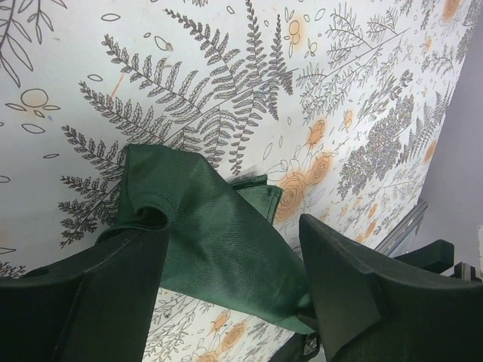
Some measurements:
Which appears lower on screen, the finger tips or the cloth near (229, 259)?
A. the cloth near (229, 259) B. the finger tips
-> A
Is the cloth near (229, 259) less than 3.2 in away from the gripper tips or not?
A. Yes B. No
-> A
